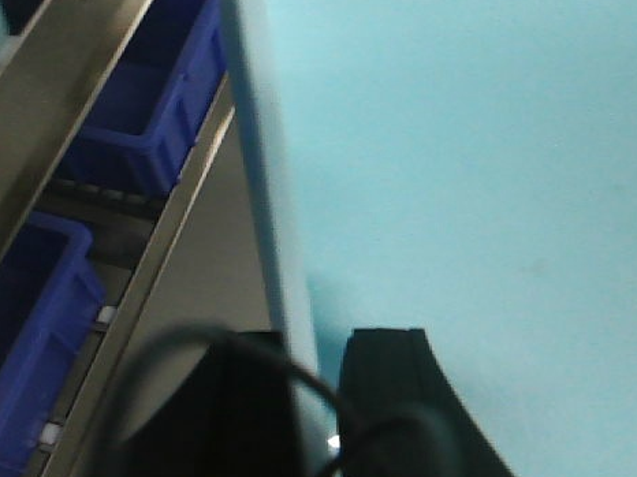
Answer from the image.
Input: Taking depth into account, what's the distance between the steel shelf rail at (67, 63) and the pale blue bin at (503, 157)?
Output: About 0.316 metres.
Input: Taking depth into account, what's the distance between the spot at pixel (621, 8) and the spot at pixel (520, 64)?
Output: About 0.044 metres.
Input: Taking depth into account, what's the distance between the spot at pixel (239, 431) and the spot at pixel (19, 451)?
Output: About 0.747 metres.
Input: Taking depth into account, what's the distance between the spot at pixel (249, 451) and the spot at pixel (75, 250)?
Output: About 0.714 metres.
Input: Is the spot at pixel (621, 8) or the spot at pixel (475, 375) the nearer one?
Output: Looks like the spot at pixel (475, 375).
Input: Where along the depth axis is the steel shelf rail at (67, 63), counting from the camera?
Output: Approximately 0.417 metres.
